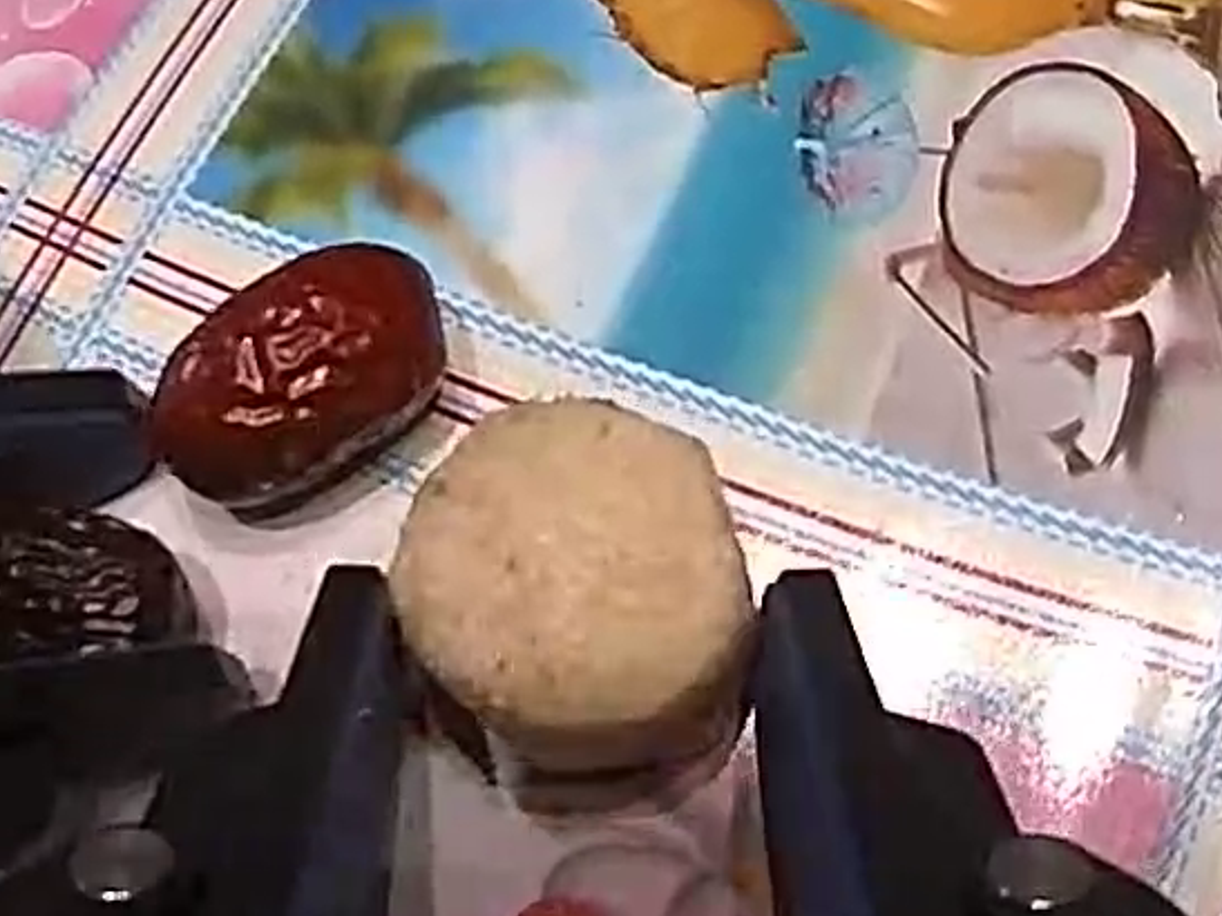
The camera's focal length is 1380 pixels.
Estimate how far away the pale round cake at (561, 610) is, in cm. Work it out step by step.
Actual size ≈ 2.9 cm
Edges: (410, 657), (743, 554)
Apparent size = √((743 - 410)² + (657 - 554)²) = 349 px
Distance from the camera = focal length · actual size / apparent size = 1380 · 2.9 / 349 = 11.5 cm
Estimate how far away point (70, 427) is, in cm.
13.3
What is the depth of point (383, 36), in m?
0.171
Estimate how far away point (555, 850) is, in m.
0.121
